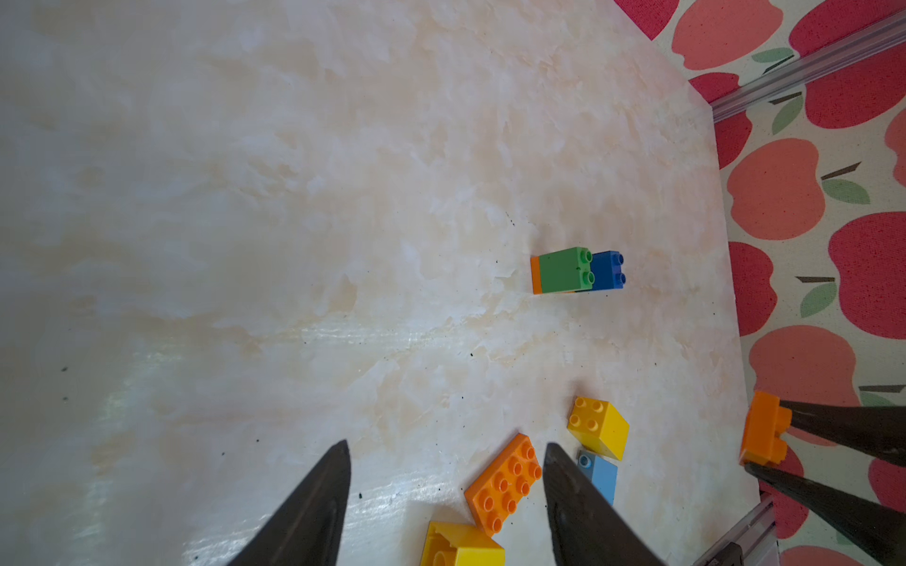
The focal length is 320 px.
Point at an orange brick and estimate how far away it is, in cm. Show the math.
Pixel: (501, 486)
Endpoints: (474, 519), (534, 453)
Apparent size = √((534 − 474)² + (519 − 453)²) = 89 px
Real size ≈ 6.2 cm
Depth = focal length × real size / apparent size = 320 × 6.2 / 89 = 22.3 cm
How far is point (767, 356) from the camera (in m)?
0.603
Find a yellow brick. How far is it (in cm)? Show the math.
Pixel: (599, 425)
Endpoints: (569, 418), (627, 435)
Apparent size = √((627 − 569)² + (435 − 418)²) = 60 px
Real size ≈ 5.1 cm
Depth = focal length × real size / apparent size = 320 × 5.1 / 60 = 27.2 cm
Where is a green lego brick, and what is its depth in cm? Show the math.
Pixel: (564, 266)
Endpoints: (540, 272), (590, 267)
Apparent size = √((590 − 540)² + (272 − 267)²) = 50 px
Real size ≈ 4.0 cm
Depth = focal length × real size / apparent size = 320 × 4.0 / 50 = 25.6 cm
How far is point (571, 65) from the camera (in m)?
0.372
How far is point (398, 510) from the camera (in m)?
0.193
